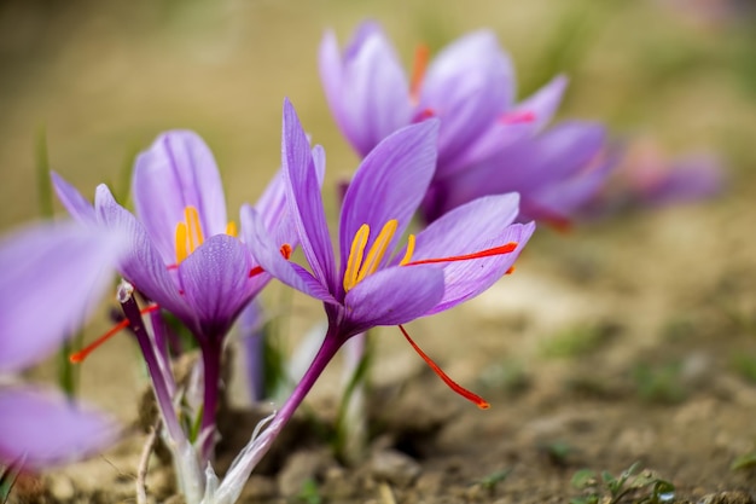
What distance separates the cluster of crocus flowers at (184, 268) from the camera? Roughly is fine. Spell it out. -> Twenty-eight centimetres
How far from the camera would you say the red saffron thread at (446, 376) is? Roughly is fine. Spell it out. -> Twenty-eight centimetres
Please tell me the depth of the flower stem at (151, 364) as seen from the camera. Roughly is fine. Spell it out. -> Twenty-nine centimetres
How far away from the viewer does the orange saffron thread at (469, 256) sit? Roughly is fine. Spell it out. -> Twenty-eight centimetres
